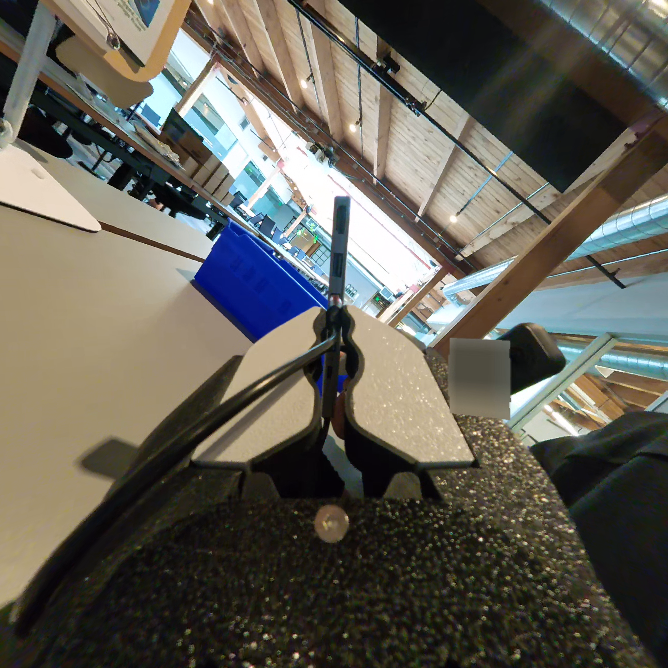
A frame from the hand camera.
In camera coordinates, the spot at pixel column 518, row 332 has a depth of 223 mm.
The hub at pixel column 340, row 235 lies at roughly 149 mm from the camera.
The spot at pixel column 400, row 343 sits 102 mm from the camera.
Of the spot at pixel column 641, row 359 and the spot at pixel column 102, row 393, the one sitting further away is the spot at pixel column 641, row 359.
The estimated depth of the spot at pixel column 498, row 581 from the camera is 44 mm.
